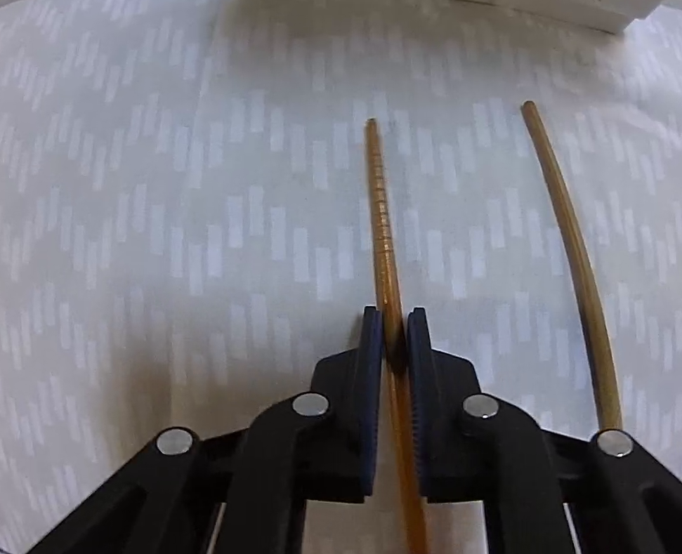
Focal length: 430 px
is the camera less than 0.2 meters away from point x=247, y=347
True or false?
True
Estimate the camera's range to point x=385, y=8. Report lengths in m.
Estimated at 0.139 meters.
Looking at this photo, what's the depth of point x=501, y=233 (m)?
0.133 meters from the camera.
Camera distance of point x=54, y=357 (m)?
The camera is 0.133 meters from point x=54, y=357.
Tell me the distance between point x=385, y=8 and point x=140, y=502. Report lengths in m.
Estimated: 0.168 meters.
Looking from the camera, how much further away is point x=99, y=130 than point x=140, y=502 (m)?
Point x=99, y=130 sits 0.074 meters further back.
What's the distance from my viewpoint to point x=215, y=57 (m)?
It's about 0.139 meters away.
